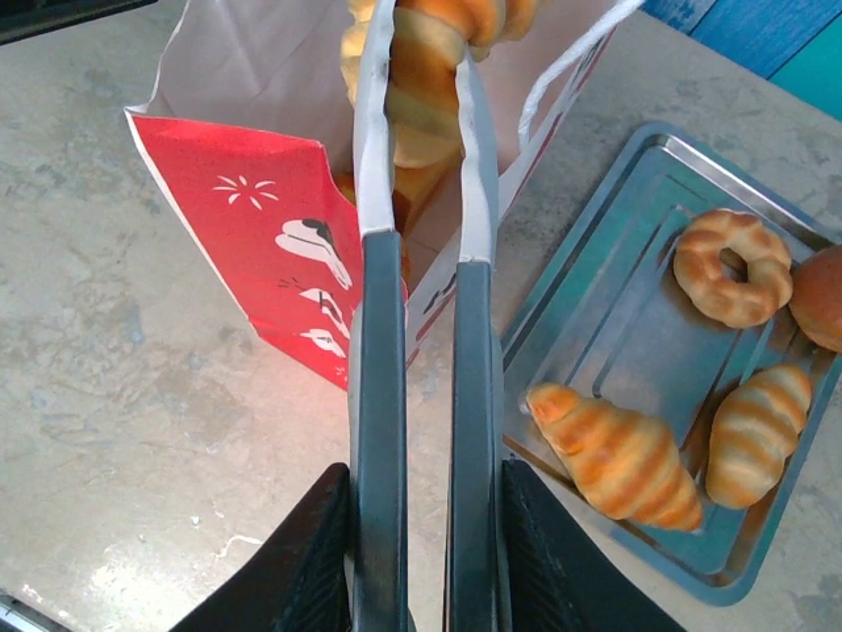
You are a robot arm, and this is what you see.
### Which direction, left or right, would you tug the croissant at (619, 454) to get it farther from the middle of the image?
Right

### Which half of the photo would a careless crop have to discard to lose the striped roll at (753, 436), left or right?
Right

### If I tell the robot to shift its gripper rightward in the camera frame, will that help it reach the striped roll at (753, 436)?
Yes

### Should a planner that only sees the left half of the picture be able to grasp the tray at (592, 317)?
No

### Someone directly in front of the camera, looking back at it, wants to face the croissant at (619, 454). Should they turn right or left?
Left

